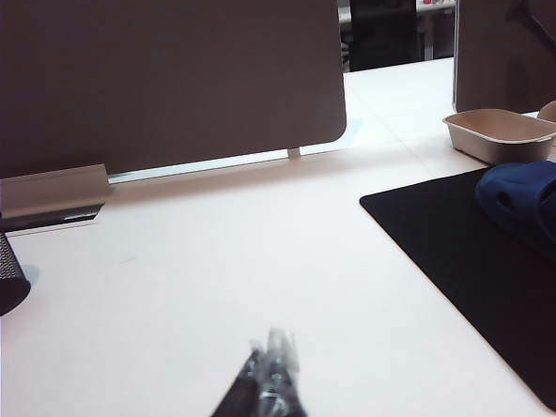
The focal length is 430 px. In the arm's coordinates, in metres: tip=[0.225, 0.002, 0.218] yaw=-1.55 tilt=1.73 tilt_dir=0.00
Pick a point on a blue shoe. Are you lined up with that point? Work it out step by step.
Blue shoe: at (549, 206)
Spot straight below the gripper: below the image
Gap right in the image: about 0.222 m
Gap up in the image: about 0.304 m
Image right, in the arm's axes = (cos(yaw), sin(yaw)) = (cos(-1.55), sin(-1.55)) = (0.021, -1.000)
Image up, in the arm's axes = (-sin(yaw), cos(yaw)) = (1.000, 0.021)
Move = gap right * image right + gap up * image up = 0.222 * (0.021, -1.000) + 0.304 * (1.000, 0.021) = (0.309, -0.216) m
Target = tip + move = (0.225, 0.002) + (0.309, -0.216) = (0.534, -0.214) m
Distance to move = sqrt(0.309^2 + (-0.216)^2) = 0.377 m
Lined up (within 0.02 m)? 0.377 >= 0.02, so no
